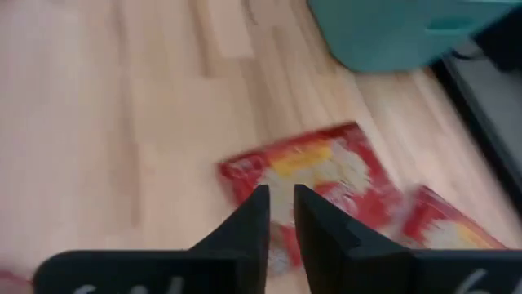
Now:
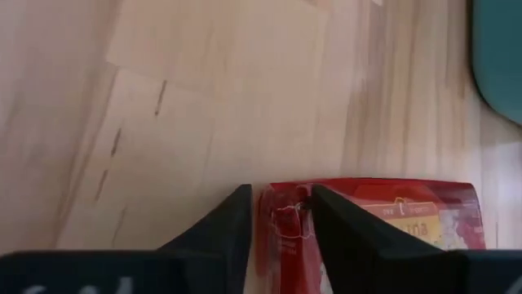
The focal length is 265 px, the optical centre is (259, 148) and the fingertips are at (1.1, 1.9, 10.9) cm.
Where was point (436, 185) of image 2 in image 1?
[326, 132]
